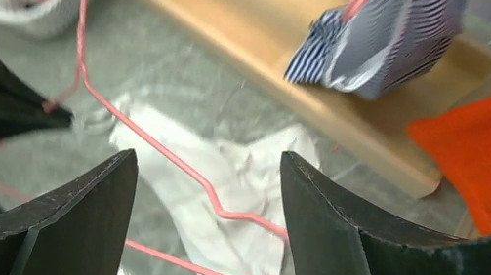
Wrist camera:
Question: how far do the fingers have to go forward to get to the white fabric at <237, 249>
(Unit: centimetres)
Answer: 9.9 centimetres

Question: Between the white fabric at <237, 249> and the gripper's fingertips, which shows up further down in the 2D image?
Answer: the white fabric at <237, 249>

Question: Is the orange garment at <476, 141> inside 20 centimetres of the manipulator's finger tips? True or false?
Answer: false

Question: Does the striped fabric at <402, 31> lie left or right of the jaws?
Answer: right

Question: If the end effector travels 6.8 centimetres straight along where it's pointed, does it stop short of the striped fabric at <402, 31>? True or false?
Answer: true

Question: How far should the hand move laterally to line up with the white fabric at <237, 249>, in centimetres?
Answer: right: 2.7 centimetres

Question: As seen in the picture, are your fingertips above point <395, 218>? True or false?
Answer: true

